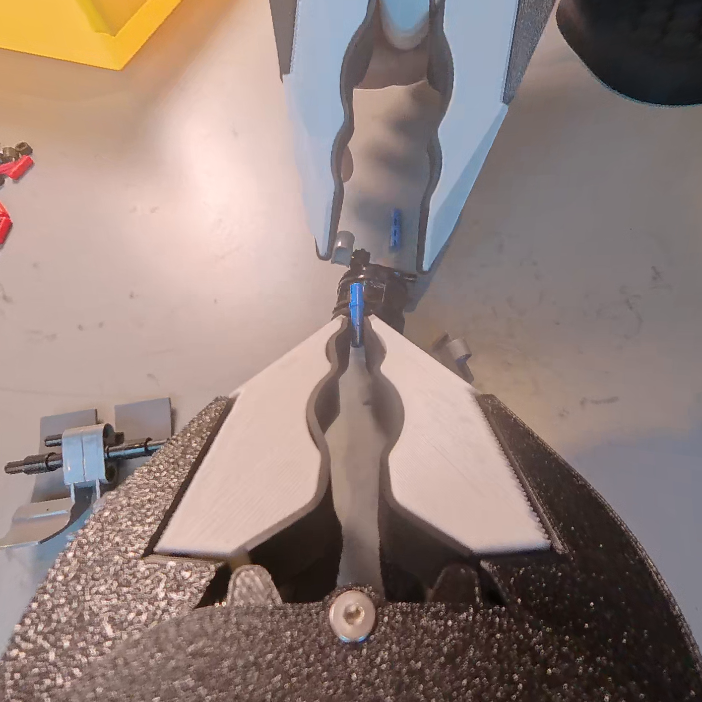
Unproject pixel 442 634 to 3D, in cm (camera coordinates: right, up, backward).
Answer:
(1.2, -3.6, -4.9)

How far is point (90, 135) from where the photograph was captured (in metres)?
0.25

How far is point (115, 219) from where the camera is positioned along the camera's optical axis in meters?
0.23

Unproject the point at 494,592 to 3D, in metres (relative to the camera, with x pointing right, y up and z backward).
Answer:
(0.022, -0.036, -0.058)

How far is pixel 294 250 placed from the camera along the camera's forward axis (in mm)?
205

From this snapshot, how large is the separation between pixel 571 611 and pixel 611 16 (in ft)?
1.03

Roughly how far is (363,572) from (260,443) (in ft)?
0.29

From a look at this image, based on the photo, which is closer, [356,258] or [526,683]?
[526,683]

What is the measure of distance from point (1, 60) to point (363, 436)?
36.8cm

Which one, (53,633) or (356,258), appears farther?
(356,258)

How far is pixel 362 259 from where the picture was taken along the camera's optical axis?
166 mm

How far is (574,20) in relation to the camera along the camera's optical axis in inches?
9.71

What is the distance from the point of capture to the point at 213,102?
258 mm

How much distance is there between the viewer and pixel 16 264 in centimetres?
21.7

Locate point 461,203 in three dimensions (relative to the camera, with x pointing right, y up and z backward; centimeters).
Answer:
(4.3, 5.7, -15.5)

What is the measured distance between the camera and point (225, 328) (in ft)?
0.62

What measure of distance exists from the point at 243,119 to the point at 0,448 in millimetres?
214

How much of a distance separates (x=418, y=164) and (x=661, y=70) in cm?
14.0

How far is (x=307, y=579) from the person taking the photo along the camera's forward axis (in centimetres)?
14.2

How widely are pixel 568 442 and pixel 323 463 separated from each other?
11.9cm
